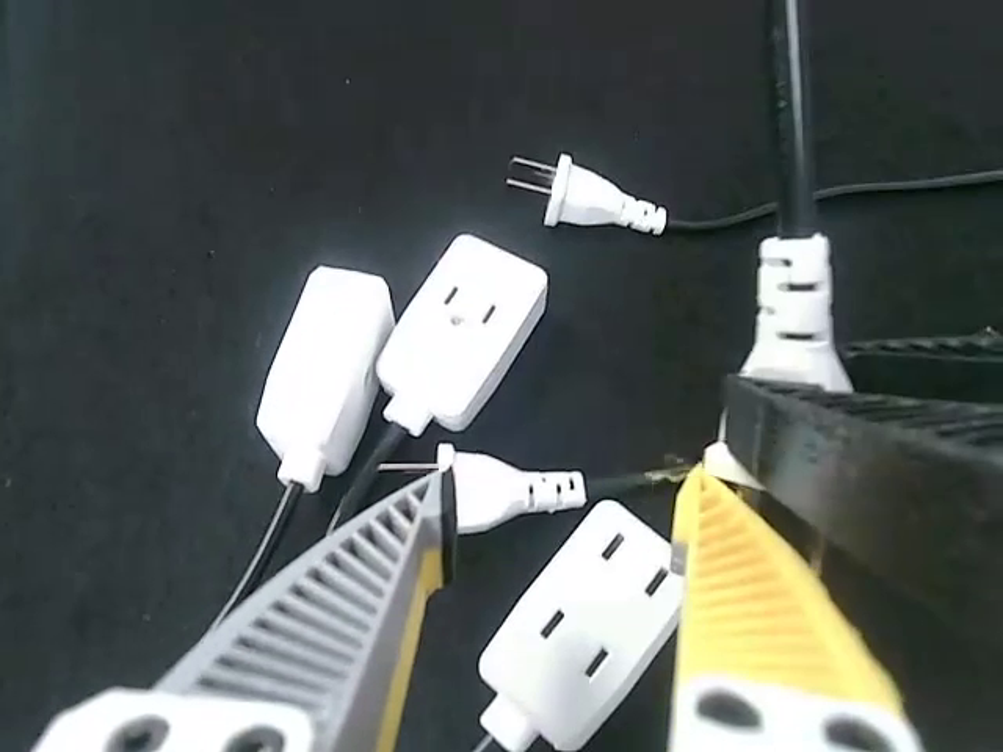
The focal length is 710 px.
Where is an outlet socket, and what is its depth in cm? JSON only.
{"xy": [586, 635], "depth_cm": 16.4}
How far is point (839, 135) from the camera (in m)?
0.258
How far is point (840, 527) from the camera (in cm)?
9.1
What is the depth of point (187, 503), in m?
0.190
